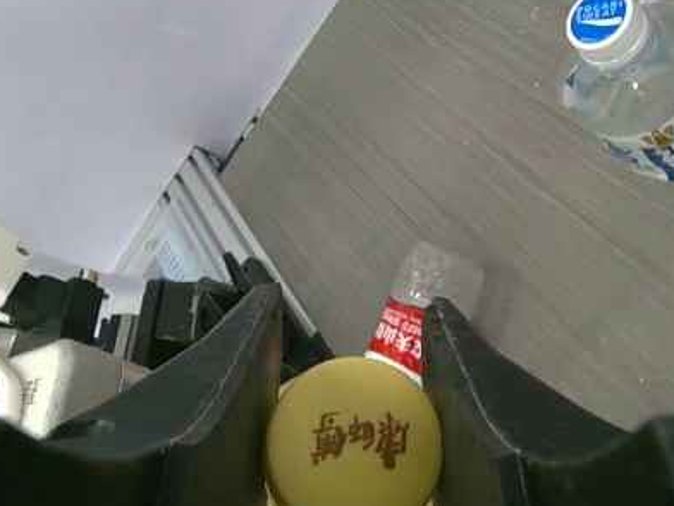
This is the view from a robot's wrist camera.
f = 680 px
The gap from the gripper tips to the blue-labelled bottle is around 211 millimetres.
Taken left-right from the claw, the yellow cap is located 1 millimetre to the right.
